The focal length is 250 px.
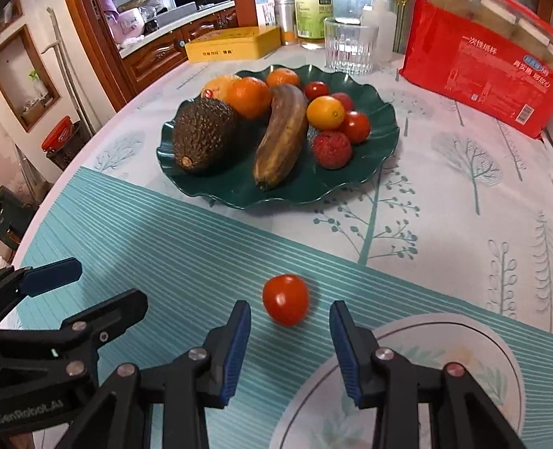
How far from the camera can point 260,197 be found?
180 mm

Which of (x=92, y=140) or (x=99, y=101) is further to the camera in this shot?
(x=99, y=101)

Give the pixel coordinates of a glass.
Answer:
(348, 46)

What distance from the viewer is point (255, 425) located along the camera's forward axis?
0.369 ft

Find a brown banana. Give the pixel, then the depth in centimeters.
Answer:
[282, 136], 18.3 centimeters

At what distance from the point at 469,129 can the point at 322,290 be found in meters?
0.29

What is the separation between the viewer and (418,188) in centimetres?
19.0

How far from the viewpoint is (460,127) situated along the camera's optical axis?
238 mm

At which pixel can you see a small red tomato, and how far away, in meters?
[285, 298], 0.134 meters

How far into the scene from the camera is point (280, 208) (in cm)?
19.4

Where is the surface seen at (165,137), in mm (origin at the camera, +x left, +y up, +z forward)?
(118, 94, 232)

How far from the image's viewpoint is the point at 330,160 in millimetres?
189

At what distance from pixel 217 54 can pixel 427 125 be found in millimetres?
405

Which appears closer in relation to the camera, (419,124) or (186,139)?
(186,139)

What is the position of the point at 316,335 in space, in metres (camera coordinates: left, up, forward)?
(-0.025, -0.069, 0.140)

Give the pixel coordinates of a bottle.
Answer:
(314, 4)

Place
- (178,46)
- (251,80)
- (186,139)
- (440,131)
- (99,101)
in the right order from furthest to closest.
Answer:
(178,46)
(99,101)
(440,131)
(251,80)
(186,139)

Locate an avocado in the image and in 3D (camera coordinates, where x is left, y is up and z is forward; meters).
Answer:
[203, 136], at (0.058, 0.070, 0.181)

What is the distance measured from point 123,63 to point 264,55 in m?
0.89

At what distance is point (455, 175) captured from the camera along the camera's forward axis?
0.20 meters

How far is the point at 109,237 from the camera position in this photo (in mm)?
202

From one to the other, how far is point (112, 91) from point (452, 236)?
4.231ft

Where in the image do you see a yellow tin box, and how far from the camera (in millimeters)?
[232, 44], 370 millimeters
